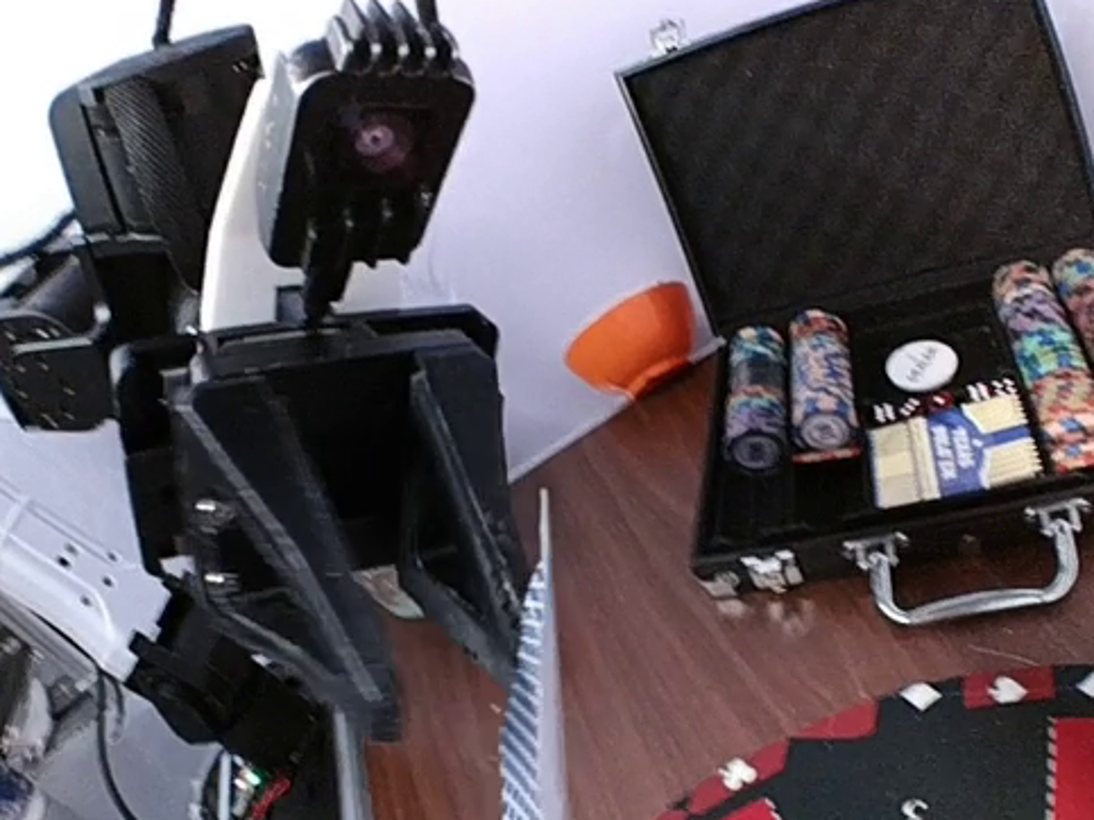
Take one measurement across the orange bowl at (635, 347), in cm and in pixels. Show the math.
Actual size ≈ 6.8 cm
Edges: (615, 307), (662, 382)
Size in the image = √((662 − 615)² + (382 − 307)²) = 89 px
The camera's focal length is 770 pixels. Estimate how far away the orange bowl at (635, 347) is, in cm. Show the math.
Distance from the camera = focal length × actual size / size in the image = 770 × 6.8 / 89 = 58.8 cm
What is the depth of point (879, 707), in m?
0.331
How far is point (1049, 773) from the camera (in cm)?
26.6
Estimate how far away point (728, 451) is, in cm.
45.6
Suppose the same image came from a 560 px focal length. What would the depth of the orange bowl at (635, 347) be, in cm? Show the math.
Distance from the camera = focal length × actual size / size in the image = 560 × 6.8 / 89 = 42.8 cm
